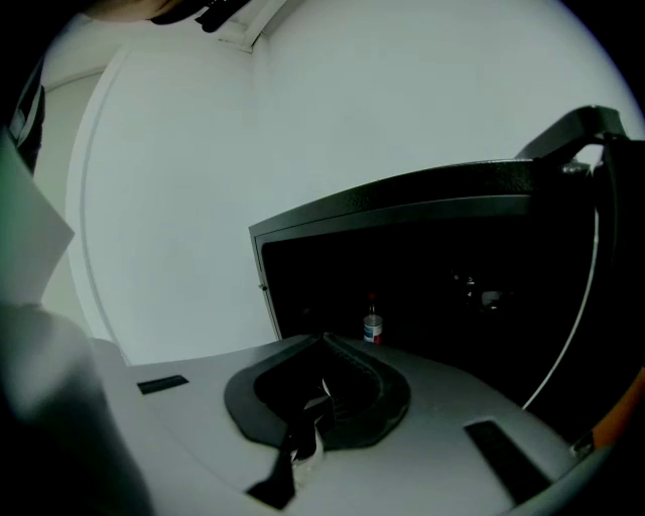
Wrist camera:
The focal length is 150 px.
**Find the distance between the small bottle at (373, 325) and the camera. (Unit: cm)**
42.4 centimetres

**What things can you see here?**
A small bottle with a red top, a dark cabinet-like frame, pale walls, and parts of a grey and black gripper.

**Which object lies further away from the lens, pixel (407, 162) or pixel (323, 147)?**
pixel (323, 147)

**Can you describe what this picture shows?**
A wide-angle view over a grey and black gripper shows a small bottle with a red top in front of a dark, open-looking black frame, with pale walls behind.

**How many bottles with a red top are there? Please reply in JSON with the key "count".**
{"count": 1}

